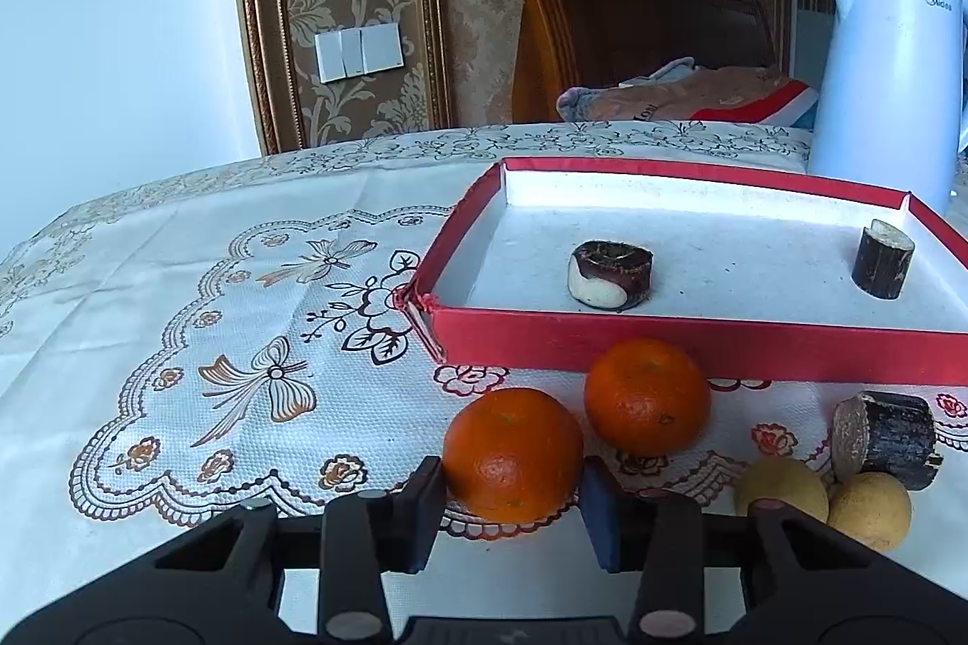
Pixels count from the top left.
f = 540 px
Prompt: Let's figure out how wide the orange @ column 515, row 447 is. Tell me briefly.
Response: About 1.5 inches, judging by the image.

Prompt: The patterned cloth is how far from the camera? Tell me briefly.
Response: Looks like 9.9 inches.

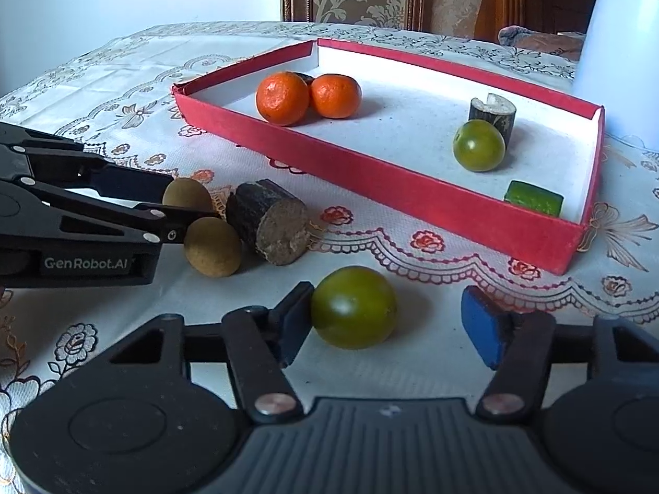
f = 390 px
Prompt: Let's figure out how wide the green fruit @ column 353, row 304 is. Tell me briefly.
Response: About 1.1 inches, judging by the image.

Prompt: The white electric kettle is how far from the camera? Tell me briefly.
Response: Looks like 11.6 inches.

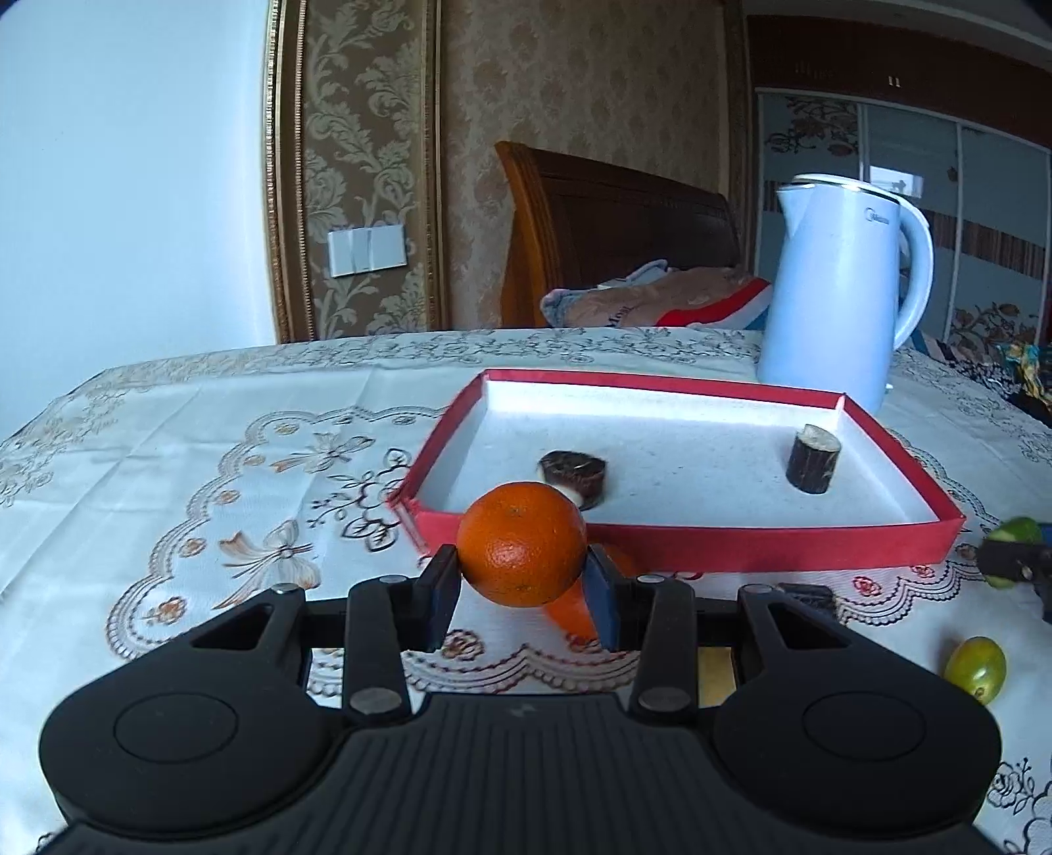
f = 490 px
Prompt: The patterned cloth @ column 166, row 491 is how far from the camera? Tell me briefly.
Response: Looks like 11.2 inches.

